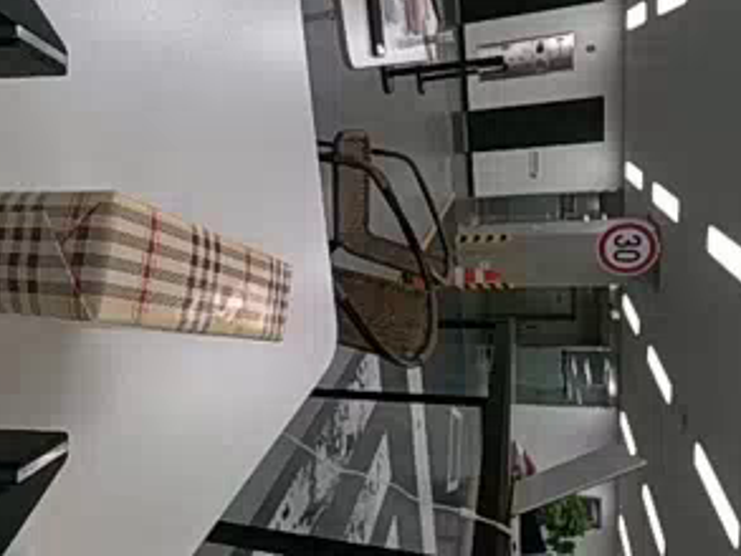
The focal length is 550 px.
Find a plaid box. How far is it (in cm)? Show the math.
Position in the image: (74, 256)
Endpoints: (69, 319), (82, 194)
Span in pixels = √((82 - 69)² + (319 - 194)²) = 126 px
Real span ≈ 2.9 cm
Distance = focal length × real span / span in pixels = 550 × 2.9 / 126 = 12.7 cm
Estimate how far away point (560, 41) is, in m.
8.75
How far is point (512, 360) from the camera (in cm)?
167.3
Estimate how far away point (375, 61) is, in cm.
121.0
